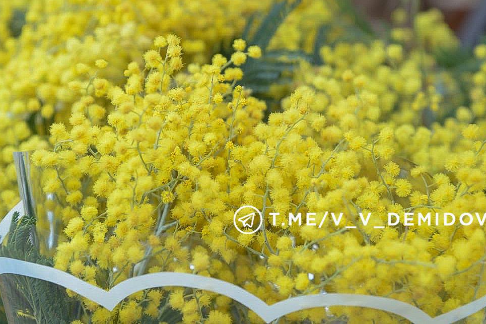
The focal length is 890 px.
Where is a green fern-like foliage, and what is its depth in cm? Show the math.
Location: (269, 59)
Opposite edges: (262, 98), (277, 2)
Size in the image = sqrt((277 - 262)^2 + (98 - 2)^2) = 97 px
Actual size ≈ 7.5 cm
Depth = focal length * actual size / size in the image = 890 * 7.5 / 97 = 68.8 cm
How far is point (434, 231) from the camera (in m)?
0.545
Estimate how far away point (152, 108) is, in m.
0.567
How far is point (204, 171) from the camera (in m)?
0.556
